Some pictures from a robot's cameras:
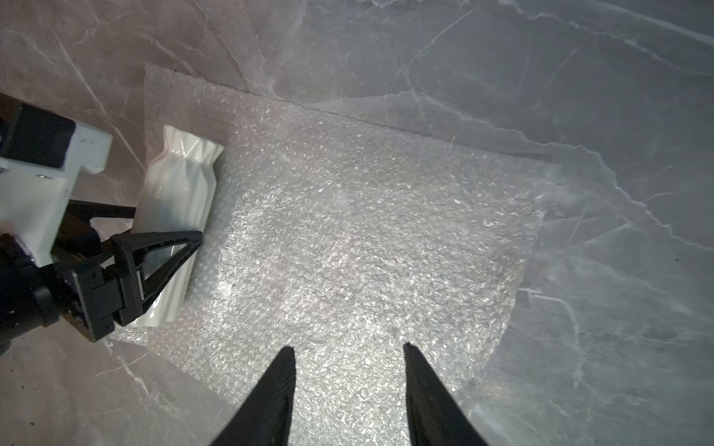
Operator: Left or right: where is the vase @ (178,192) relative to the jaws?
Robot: left
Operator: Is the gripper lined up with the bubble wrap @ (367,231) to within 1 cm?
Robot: no
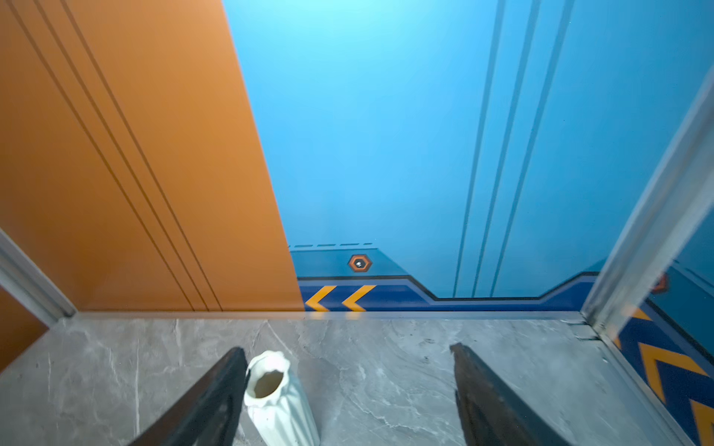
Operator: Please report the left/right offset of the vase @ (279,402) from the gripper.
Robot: 7.4 cm left
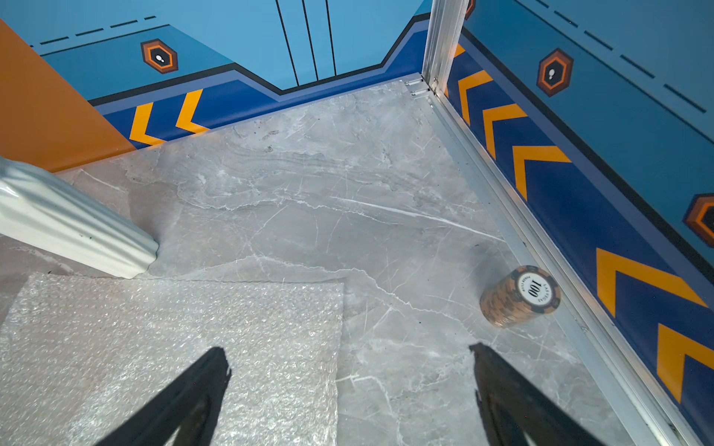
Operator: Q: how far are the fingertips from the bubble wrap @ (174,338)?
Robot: roughly 29.1 cm
